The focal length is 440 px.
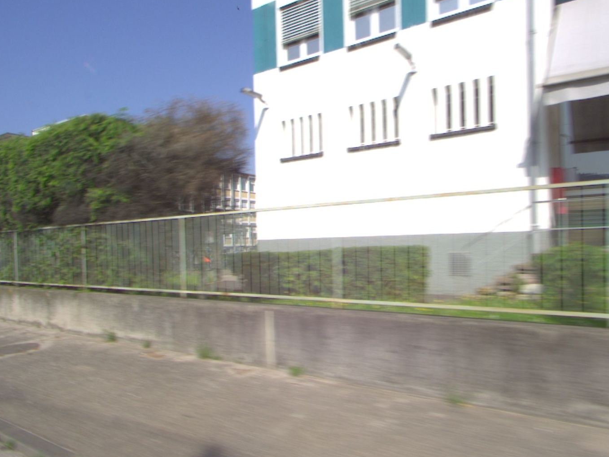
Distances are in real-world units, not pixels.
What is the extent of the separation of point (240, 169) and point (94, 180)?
2467 mm

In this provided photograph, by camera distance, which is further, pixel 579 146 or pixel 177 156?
pixel 579 146

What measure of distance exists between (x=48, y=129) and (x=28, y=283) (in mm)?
2931

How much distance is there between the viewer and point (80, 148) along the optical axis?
719 centimetres

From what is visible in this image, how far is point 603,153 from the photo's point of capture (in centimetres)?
1754

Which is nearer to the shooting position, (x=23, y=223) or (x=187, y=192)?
(x=187, y=192)

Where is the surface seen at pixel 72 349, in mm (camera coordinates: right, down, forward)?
(-3355, 1695, 6646)

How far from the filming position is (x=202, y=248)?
6961 mm

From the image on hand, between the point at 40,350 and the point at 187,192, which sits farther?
the point at 40,350

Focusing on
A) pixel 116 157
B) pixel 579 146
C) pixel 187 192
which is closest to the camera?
pixel 187 192

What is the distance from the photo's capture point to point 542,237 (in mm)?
7649

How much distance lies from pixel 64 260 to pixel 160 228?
2.57 meters

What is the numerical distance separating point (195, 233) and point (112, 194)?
1.52 metres

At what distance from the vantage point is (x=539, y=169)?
7667 millimetres

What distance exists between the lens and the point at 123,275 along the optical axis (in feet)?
23.4

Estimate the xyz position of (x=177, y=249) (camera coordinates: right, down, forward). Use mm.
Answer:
(-1758, 295, 6314)

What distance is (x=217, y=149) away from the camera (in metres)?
6.22

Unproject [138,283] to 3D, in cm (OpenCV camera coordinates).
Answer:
(-254, 81, 696)

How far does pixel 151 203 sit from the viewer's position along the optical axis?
278 inches

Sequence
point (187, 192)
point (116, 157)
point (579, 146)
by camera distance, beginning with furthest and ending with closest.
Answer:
point (579, 146) > point (116, 157) > point (187, 192)

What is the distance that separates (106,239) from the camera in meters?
7.25

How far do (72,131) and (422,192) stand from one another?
6.40 m

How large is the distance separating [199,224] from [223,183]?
0.97m
